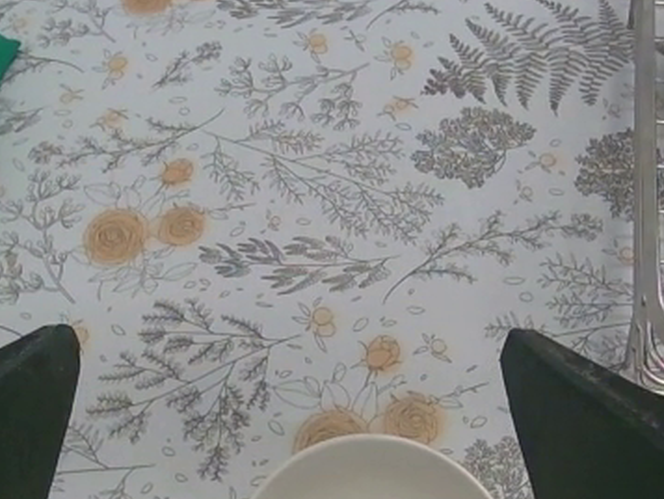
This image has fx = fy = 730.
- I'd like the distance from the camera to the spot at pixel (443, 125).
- 455 mm
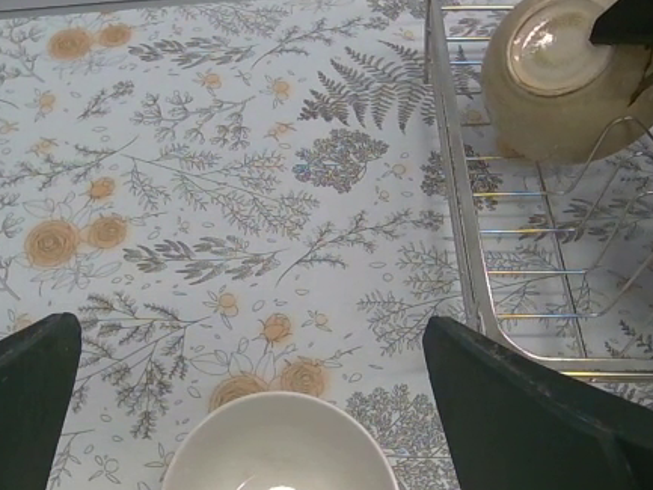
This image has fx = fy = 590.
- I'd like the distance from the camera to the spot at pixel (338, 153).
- 458 mm
